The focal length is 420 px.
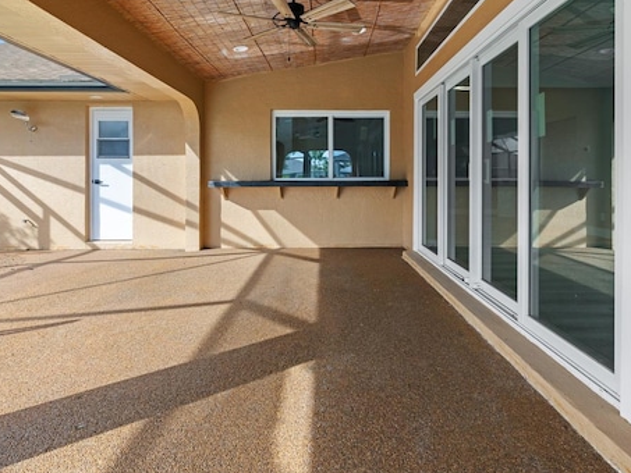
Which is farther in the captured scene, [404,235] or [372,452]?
[404,235]

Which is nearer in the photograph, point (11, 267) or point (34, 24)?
point (34, 24)

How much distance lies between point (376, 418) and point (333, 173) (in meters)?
4.97

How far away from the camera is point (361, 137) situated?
6386 mm

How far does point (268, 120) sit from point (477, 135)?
3809 mm

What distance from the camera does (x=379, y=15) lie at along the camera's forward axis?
15.5 ft

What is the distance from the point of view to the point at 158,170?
6475 millimetres

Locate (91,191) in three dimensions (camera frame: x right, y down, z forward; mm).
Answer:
(-3443, -705, 6609)

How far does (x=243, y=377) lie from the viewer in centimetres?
216

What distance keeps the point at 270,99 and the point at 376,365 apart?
5.03 meters

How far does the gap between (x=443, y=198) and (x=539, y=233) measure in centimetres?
206

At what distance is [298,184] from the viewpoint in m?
6.20

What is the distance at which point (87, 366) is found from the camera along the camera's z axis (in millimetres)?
2342

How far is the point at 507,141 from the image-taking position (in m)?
2.76

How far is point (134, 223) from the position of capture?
651cm

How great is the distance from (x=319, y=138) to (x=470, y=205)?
11.3 ft

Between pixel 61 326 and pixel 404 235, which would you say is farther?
pixel 404 235

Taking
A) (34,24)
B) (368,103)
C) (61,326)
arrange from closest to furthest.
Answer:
(61,326)
(34,24)
(368,103)

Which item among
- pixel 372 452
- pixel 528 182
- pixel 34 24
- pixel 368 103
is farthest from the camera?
pixel 368 103

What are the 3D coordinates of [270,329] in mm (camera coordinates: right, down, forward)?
(-302, 631, 2913)

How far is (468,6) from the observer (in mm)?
3366

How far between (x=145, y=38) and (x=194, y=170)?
2.06 meters

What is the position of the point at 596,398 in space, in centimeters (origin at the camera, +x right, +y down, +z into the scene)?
(115, 66, 169)
